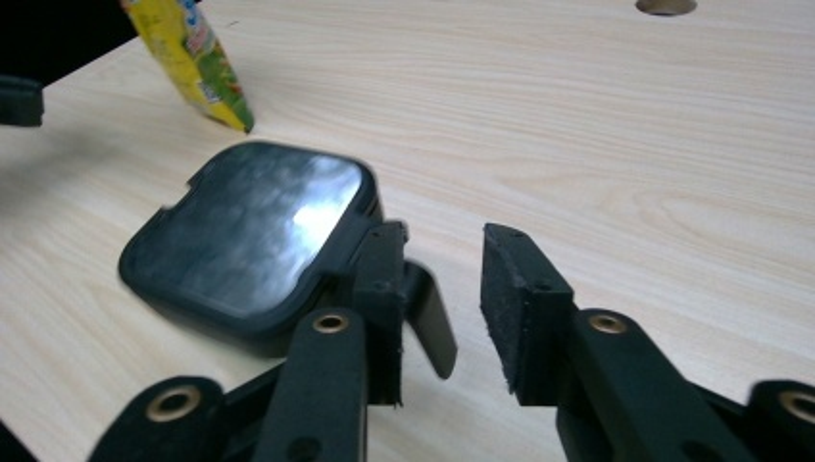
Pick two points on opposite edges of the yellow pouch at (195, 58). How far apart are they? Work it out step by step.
Real size ≈ 4.4 cm
Endpoints: (169, 75), (218, 45)
Apparent size = √((218 - 169)² + (75 - 45)²) = 57 px
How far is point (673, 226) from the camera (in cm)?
22.1
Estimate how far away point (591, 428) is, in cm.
6.8
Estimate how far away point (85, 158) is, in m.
0.343
